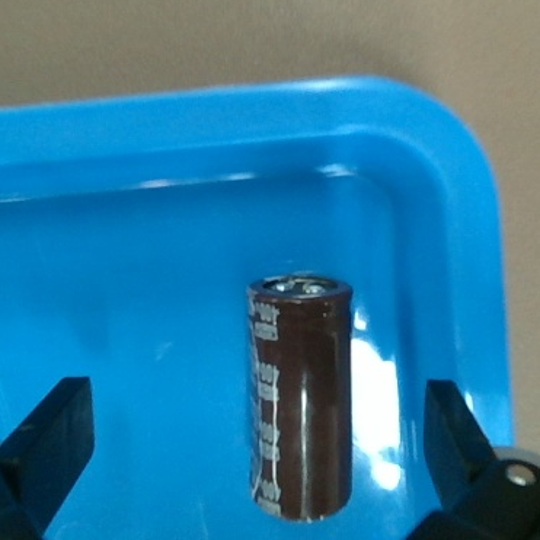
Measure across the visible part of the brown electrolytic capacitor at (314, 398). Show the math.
Actual span ≈ 2.7 cm
Endpoints: (253, 398), (351, 398)
Apparent span = 351 − 253 = 98 px
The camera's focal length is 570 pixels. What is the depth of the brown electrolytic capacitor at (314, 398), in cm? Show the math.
Distance from the camera = focal length × actual span / apparent span = 570 × 2.7 / 98 = 15.7 cm
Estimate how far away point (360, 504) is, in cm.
17.8
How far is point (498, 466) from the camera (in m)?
0.108
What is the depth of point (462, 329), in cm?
14.5
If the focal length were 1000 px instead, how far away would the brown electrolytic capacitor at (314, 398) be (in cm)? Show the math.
Distance from the camera = focal length × actual span / apparent span = 1000 × 2.7 / 98 = 27.6 cm
